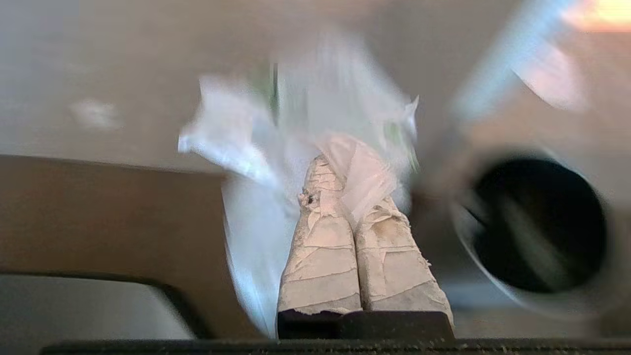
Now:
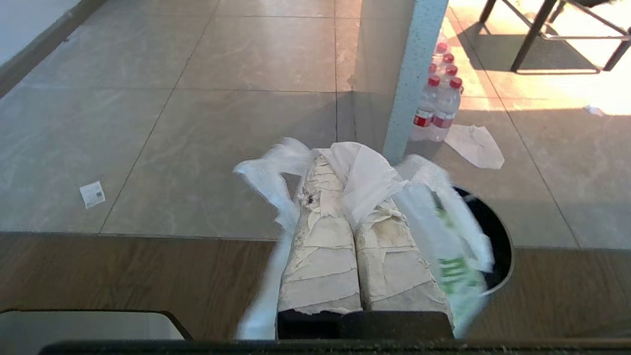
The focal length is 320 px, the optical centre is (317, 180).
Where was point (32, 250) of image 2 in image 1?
[41, 183]
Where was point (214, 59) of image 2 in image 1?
out of view
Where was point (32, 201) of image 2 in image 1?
[29, 125]
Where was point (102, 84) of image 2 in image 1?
out of view
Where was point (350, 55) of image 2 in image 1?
out of view
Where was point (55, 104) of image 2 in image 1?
out of view
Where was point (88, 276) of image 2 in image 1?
[105, 215]
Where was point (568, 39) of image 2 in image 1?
out of view
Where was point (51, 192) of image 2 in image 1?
[48, 115]
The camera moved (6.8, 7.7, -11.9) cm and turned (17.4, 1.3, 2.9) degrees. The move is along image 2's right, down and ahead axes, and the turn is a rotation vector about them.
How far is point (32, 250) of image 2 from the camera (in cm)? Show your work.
Match in image 1: (41, 183)
Lens distortion: small
Corrected for the turn = (41, 183) rotated by (-17.4, -1.3, -2.9) degrees = (14, 300)
Shift in y = 300 - 250 = 50 px
Pixels from centre = 300 - 180 = 120 px
Depth = (focal length · move down - pixels from centre · move ahead) / shift = (320 · 7.7 - 120 · (-11.9)) / 50 = (2464 - (-1428)) / 50 = 3892 / 50 = 77.8 cm
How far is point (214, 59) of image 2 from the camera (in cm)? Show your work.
Match in image 1: out of view, so can't triangulate
Depth ≈ 133.9 cm
